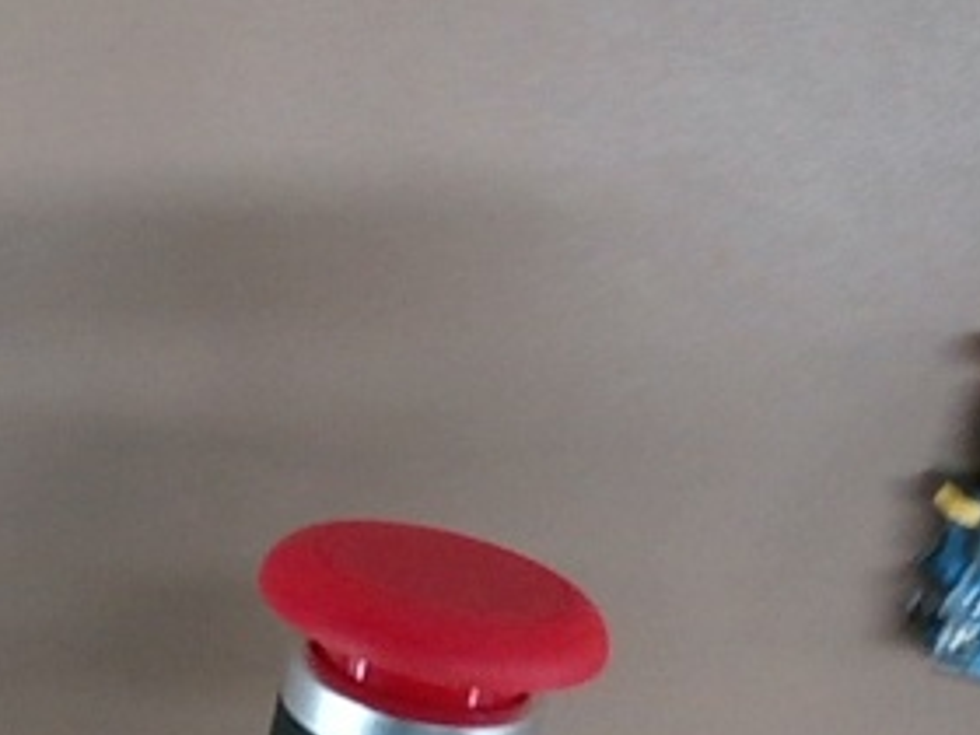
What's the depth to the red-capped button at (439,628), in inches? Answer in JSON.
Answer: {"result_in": 5}
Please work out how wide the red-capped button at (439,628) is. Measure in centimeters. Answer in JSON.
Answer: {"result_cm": 4}
